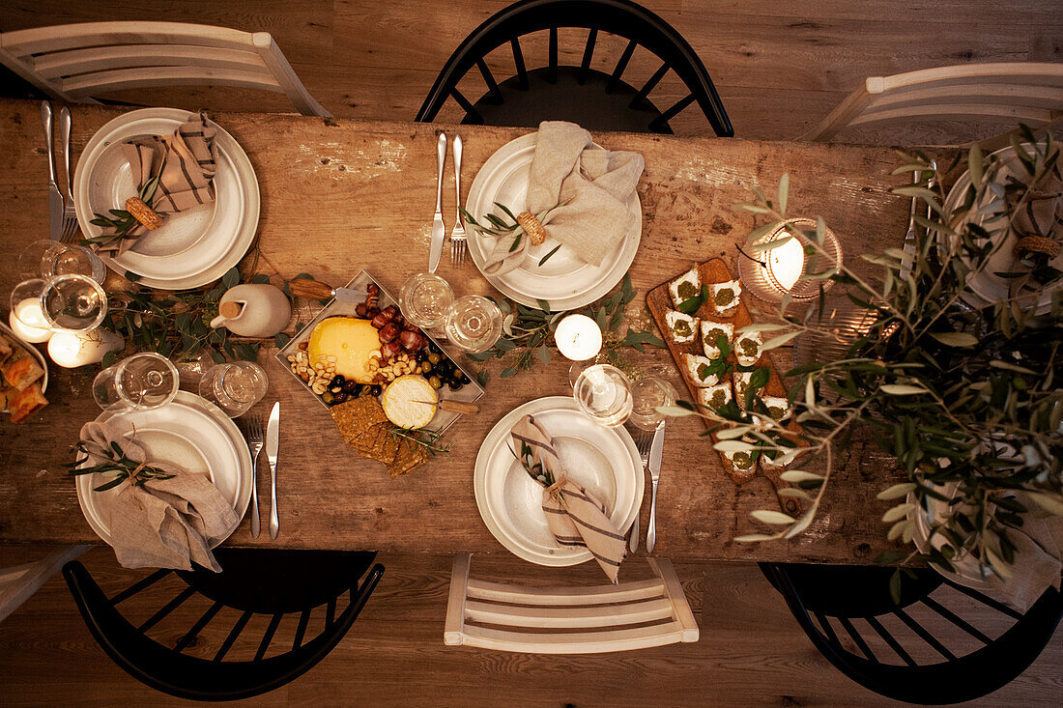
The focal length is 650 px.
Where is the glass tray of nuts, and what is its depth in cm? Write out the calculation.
Location: (372, 353)
Opposite edges: (300, 329), (482, 389)
Span in pixels = √((482 − 300)² + (389 − 329)²) = 192 px
Physical span ≈ 29.3 cm
Depth = focal length × physical span ÷ span in pixels = 650 × 29.3 ÷ 192 = 99.2 cm
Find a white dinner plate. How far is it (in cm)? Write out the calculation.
Location: (185, 230)
Opposite edges: (87, 145), (243, 255)
Span in pixels = √((243 − 87)² + (255 − 145)²) = 191 px
Physical span ≈ 28.7 cm
Depth = focal length × physical span ÷ span in pixels = 650 × 28.7 ÷ 191 = 97.7 cm
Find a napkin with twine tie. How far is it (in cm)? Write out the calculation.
Location: (567, 498)
Opposite edges: (517, 422), (617, 573)
Span in pixels = √((617 − 517)² + (573 − 422)²) = 181 px
Physical span ≈ 26.6 cm
Depth = focal length × physical span ÷ span in pixels = 650 × 26.6 ÷ 181 = 95.5 cm
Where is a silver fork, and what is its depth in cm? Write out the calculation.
Location: (68, 182)
Opposite edges: (64, 106), (70, 241)
Span in pixels = √((70 − 64)² + (241 − 106)²) = 135 px
Physical span ≈ 20.6 cm
Depth = focal length × physical span ÷ span in pixels = 650 × 20.6 ÷ 135 = 99.2 cm
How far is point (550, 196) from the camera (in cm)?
95.5
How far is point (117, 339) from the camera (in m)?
0.990
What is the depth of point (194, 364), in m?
1.013
